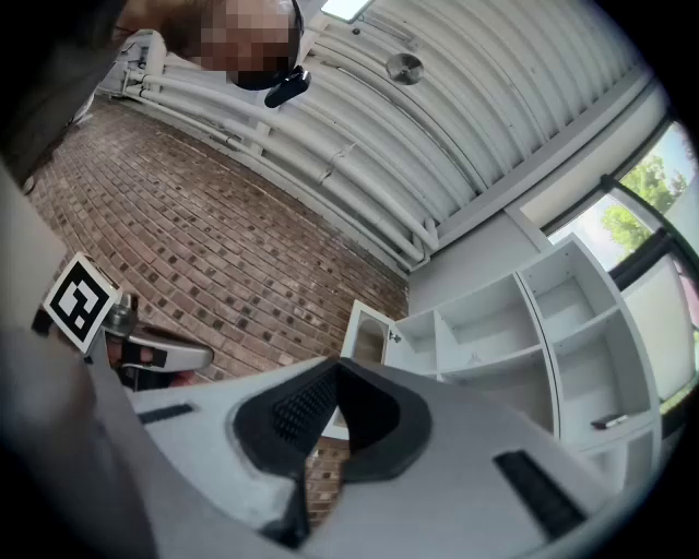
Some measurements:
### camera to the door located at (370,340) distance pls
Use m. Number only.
0.817

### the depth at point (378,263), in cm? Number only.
140.0

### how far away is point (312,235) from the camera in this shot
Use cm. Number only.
110.6

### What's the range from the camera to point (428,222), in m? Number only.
1.376

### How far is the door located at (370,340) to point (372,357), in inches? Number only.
3.5

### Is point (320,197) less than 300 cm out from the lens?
yes

